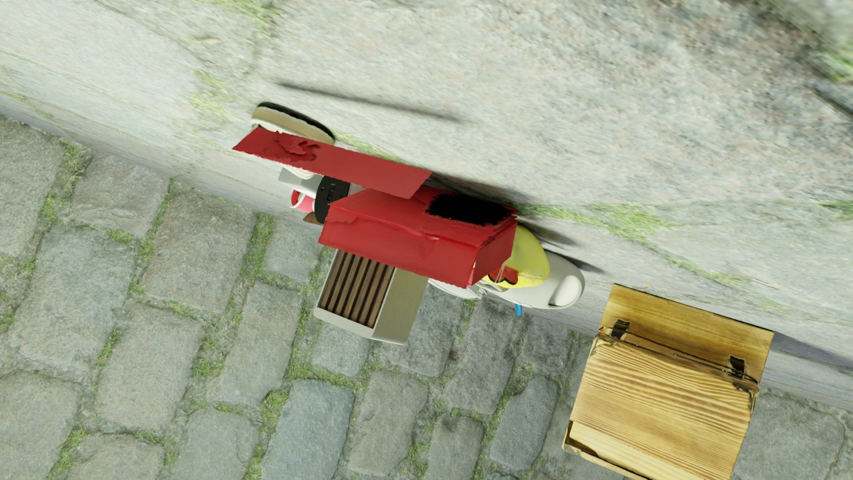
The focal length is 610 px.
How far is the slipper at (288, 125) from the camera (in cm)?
80.7
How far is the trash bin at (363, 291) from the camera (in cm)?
98.9
